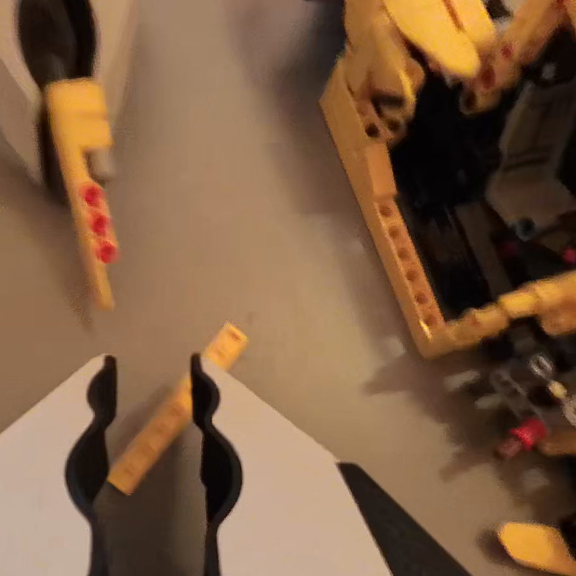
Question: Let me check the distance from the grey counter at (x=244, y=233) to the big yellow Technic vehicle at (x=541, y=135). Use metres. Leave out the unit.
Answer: 0.093

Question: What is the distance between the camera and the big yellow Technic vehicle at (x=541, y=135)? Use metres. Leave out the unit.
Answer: 0.196

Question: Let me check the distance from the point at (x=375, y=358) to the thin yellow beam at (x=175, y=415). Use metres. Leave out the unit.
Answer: 0.071

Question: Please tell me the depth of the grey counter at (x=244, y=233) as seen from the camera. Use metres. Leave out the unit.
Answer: 0.188

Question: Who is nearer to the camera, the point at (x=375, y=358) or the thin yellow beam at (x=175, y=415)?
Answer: thin yellow beam at (x=175, y=415)

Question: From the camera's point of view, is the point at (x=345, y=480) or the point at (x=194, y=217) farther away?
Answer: point at (x=194, y=217)

